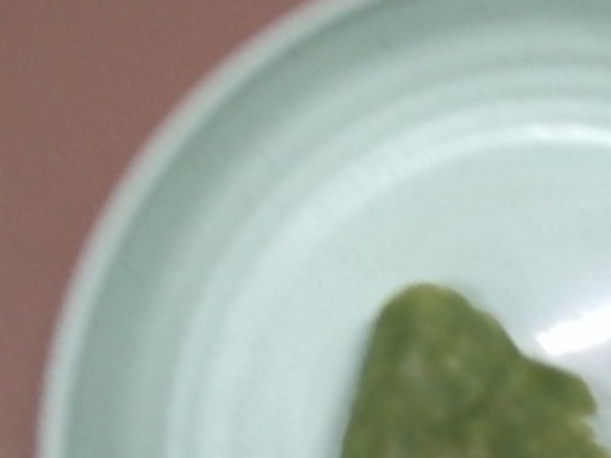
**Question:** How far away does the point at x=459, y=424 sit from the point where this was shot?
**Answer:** Depth: 6.5in.

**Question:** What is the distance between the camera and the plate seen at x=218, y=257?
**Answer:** 7.2in, roughly.

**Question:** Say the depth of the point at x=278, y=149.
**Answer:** About 7.3in from the camera.

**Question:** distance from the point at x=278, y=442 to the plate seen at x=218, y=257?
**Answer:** About 1.5in apart.

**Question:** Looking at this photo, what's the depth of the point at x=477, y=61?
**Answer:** Estimated at 7.4in.

